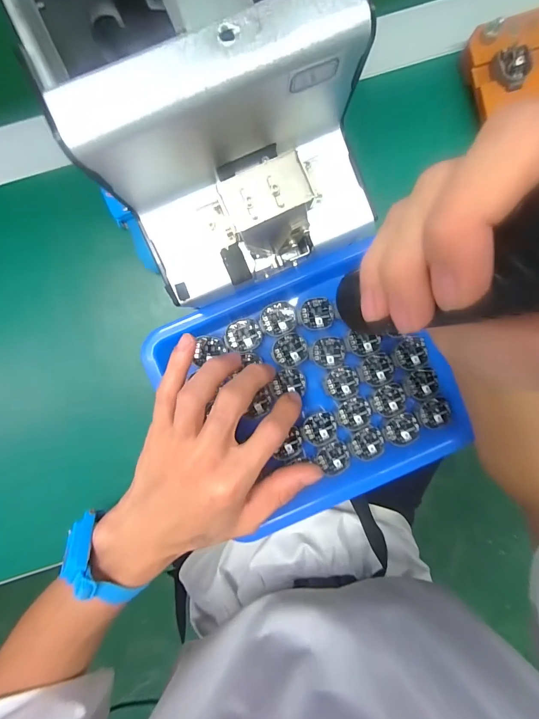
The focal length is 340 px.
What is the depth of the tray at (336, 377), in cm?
25.9
